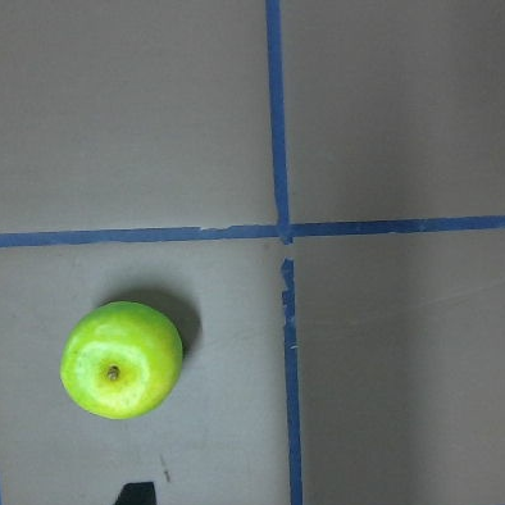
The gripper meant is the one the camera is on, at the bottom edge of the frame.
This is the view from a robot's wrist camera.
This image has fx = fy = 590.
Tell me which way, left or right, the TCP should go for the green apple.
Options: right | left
left
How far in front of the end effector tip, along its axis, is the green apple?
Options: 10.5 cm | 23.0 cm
23.0 cm
